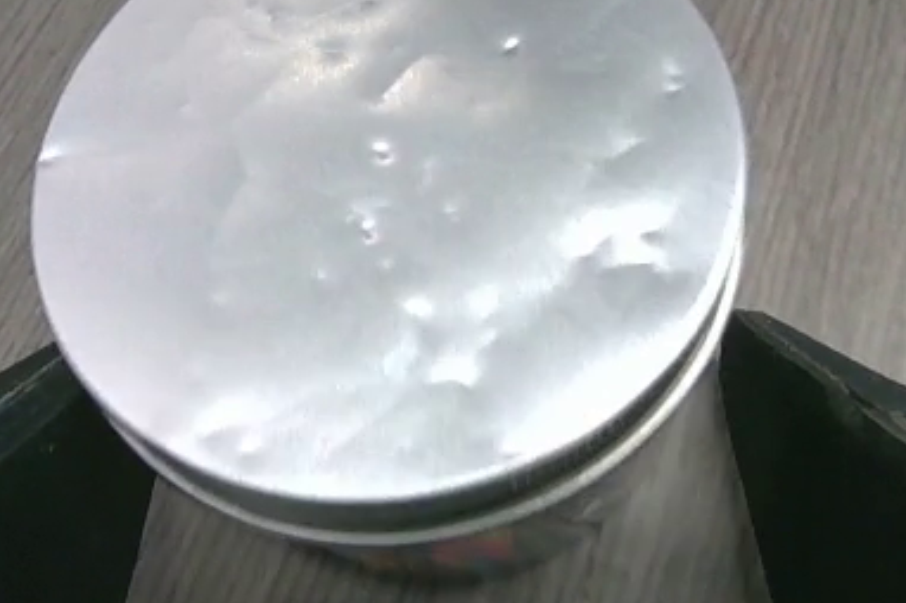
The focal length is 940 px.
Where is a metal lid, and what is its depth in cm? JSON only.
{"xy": [387, 198], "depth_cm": 10.0}
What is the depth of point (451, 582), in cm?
14.6
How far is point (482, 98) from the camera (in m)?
0.10
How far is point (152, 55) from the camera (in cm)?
11.2
